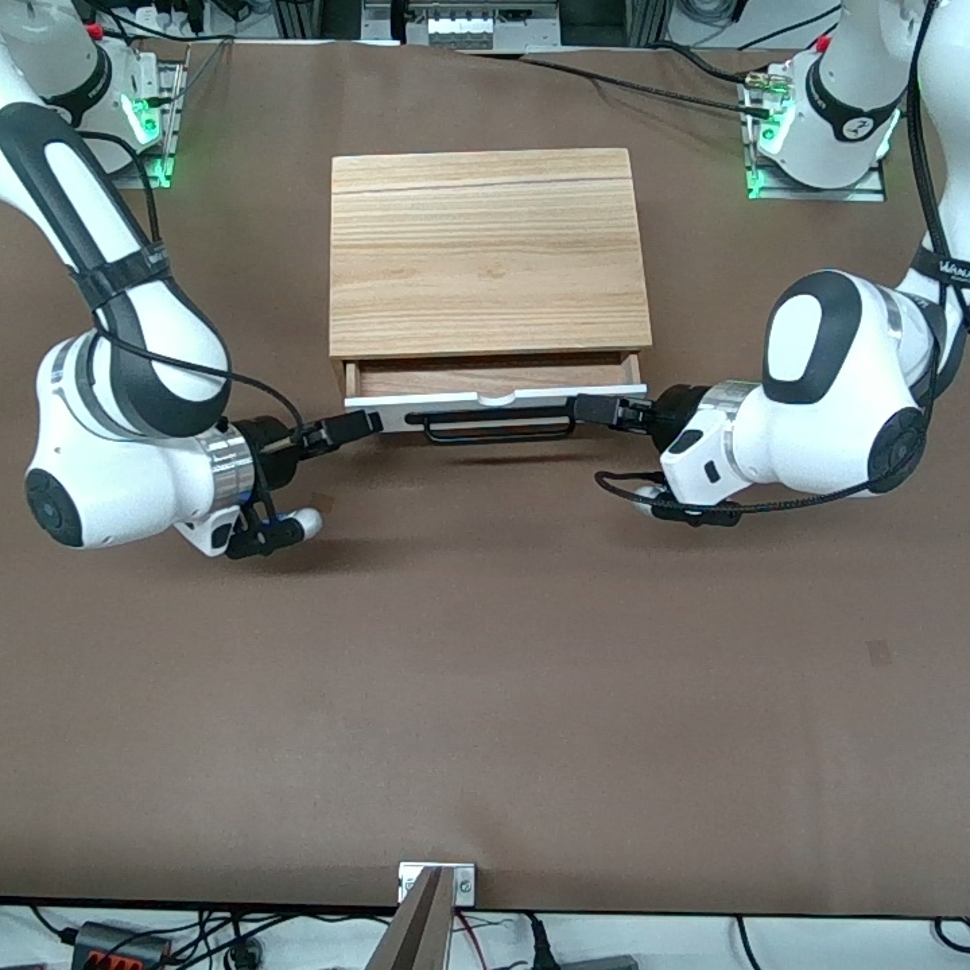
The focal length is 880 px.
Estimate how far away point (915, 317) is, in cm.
69.8
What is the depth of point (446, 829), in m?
0.982
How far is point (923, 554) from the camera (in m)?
1.085
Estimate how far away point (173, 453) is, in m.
0.751
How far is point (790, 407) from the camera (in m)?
0.705
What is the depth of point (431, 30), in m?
2.235
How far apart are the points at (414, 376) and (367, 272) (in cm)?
13.1
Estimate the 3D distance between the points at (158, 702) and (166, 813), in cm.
12.3
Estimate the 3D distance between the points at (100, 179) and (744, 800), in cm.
89.7
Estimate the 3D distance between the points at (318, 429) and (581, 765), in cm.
49.4
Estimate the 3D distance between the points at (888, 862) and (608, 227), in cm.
77.2
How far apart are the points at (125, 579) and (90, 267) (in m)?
0.548
